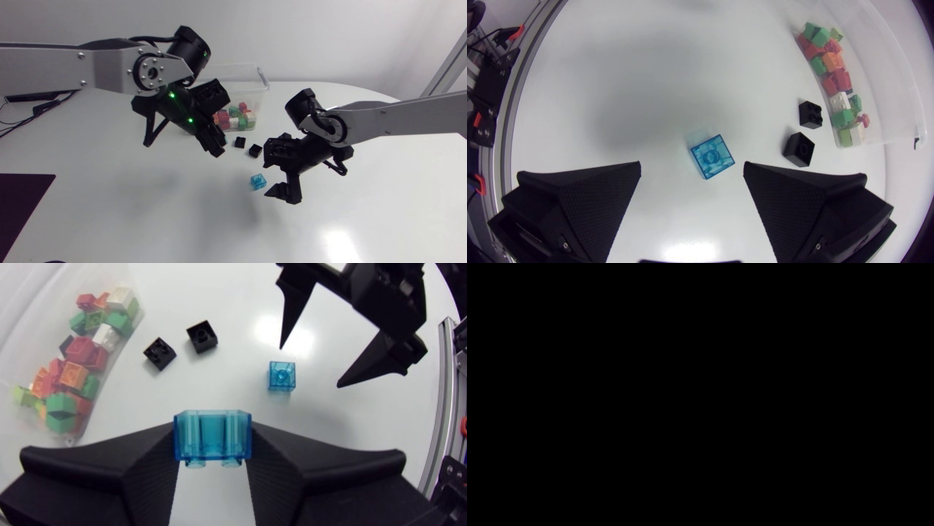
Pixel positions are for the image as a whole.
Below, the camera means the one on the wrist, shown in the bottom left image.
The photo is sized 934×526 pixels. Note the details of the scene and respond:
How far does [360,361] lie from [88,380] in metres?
0.319

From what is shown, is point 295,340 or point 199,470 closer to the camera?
point 199,470

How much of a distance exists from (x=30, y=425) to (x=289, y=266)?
0.964 feet

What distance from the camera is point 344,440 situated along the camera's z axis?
25.7 centimetres

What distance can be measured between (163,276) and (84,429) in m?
0.286

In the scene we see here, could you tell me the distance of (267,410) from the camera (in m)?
0.270

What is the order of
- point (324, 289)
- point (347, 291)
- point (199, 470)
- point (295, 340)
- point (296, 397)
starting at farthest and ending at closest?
1. point (324, 289)
2. point (295, 340)
3. point (296, 397)
4. point (199, 470)
5. point (347, 291)

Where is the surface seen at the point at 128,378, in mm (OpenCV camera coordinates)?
(-146, -19, 284)

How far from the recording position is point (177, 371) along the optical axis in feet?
0.938

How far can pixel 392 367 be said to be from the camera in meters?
0.163

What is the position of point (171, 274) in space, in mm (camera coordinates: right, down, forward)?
(-106, -205, 332)

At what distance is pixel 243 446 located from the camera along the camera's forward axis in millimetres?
92

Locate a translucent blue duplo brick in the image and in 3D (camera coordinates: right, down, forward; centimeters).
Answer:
(213,432), at (-0.8, 1.6, 9.3)

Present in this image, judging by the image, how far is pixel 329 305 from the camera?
1.012 ft

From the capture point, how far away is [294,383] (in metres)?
0.254

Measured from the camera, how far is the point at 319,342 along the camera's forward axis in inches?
11.50

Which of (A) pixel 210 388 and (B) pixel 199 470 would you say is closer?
(B) pixel 199 470

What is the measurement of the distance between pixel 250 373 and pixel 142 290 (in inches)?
9.20
